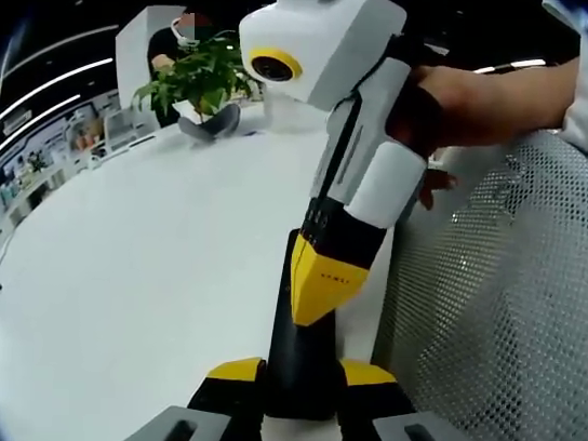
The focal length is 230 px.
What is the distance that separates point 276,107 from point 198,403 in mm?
579

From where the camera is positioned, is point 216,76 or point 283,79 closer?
point 283,79

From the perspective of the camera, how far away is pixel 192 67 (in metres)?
0.470

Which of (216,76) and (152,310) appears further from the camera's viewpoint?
(216,76)

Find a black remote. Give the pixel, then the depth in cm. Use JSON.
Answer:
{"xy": [291, 341], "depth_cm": 11.2}

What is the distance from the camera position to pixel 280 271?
0.588 feet

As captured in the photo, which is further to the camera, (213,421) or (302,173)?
(302,173)

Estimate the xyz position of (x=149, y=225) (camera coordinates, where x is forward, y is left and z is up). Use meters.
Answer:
(0.247, 0.182, -0.001)

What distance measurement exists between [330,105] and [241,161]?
29.9 cm

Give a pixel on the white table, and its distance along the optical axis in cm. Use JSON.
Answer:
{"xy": [141, 271], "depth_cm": 18.2}

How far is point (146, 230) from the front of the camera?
0.783ft

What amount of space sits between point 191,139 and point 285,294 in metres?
0.628

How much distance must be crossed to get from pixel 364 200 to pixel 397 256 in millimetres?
140

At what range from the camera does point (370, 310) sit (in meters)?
0.144

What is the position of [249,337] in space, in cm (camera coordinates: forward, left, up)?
(13.2, 3.0, -7.5)

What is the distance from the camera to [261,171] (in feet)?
1.159

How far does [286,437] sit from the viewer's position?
7.9 centimetres

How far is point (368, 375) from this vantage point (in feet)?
0.258

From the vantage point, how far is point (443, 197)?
0.530 feet

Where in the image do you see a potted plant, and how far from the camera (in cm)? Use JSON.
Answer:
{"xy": [197, 76], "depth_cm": 48.1}
